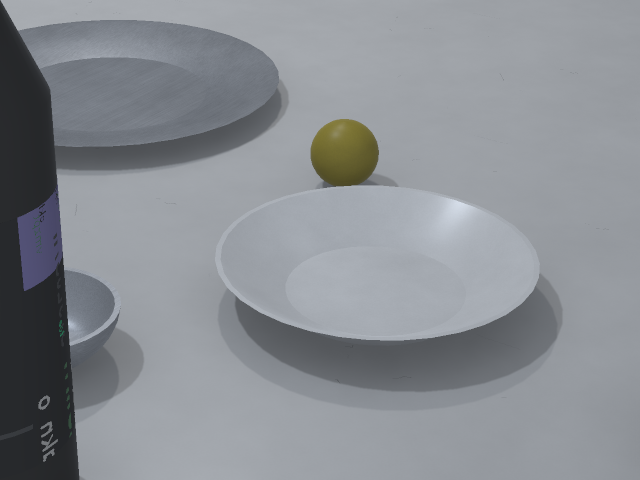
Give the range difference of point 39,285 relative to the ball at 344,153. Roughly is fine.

about -13 inches

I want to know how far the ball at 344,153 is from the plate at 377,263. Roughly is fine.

about 4 inches

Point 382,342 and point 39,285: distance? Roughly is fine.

about 9 inches

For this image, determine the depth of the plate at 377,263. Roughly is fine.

about 31 inches

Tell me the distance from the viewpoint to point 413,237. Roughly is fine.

about 32 inches

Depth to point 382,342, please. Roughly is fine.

about 28 inches

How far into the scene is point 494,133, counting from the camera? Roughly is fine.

about 38 inches

